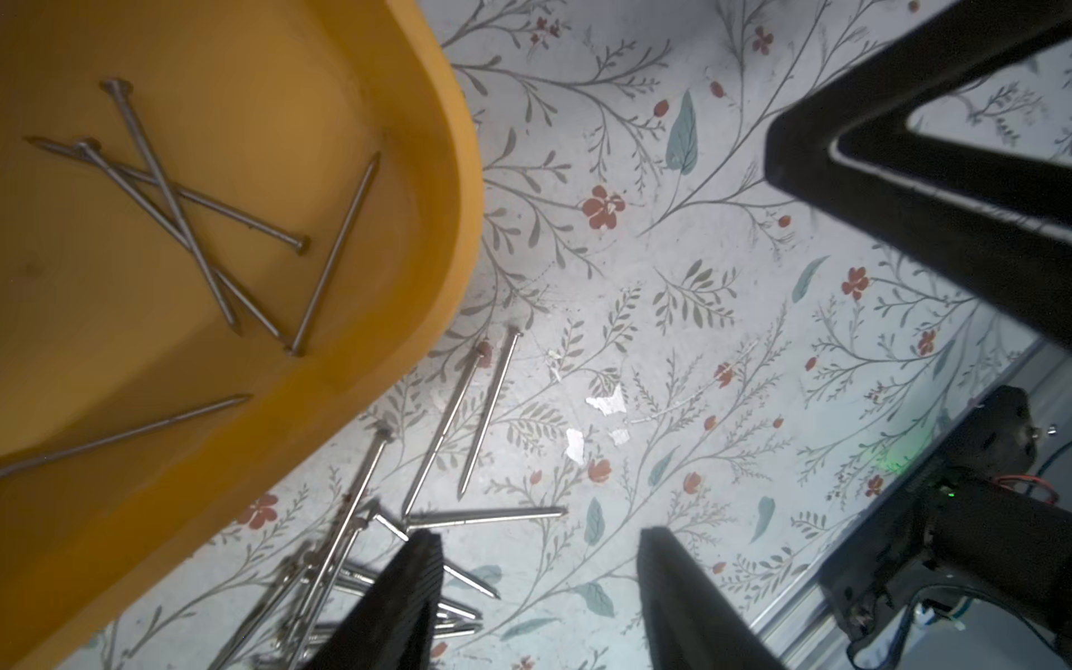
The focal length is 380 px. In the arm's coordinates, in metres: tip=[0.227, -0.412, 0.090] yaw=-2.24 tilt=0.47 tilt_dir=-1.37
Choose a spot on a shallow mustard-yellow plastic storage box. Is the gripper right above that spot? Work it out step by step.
Shallow mustard-yellow plastic storage box: at (277, 89)
Going straight down, the gripper lands at: (484, 441)
Error right in the image ≈ -0.066 m
Error up in the image ≈ 0.121 m
Image right, in the arm's axes = (cos(yaw), sin(yaw)) = (cos(-2.24), sin(-2.24)) = (-0.620, -0.784)
Image up, in the arm's axes = (-sin(yaw), cos(yaw)) = (0.784, -0.620)
Move = error right × image right + error up × image up = -0.066 × (-0.620, -0.784) + 0.121 × (0.784, -0.620) = (0.136, -0.023) m
Goal = tip + move = (0.227, -0.412) + (0.136, -0.023) = (0.363, -0.435) m
Distance to move = √(0.136² + (-0.023)²) = 0.138 m
Lined up (within 0.02 m)? 0.138 ≥ 0.02, so no
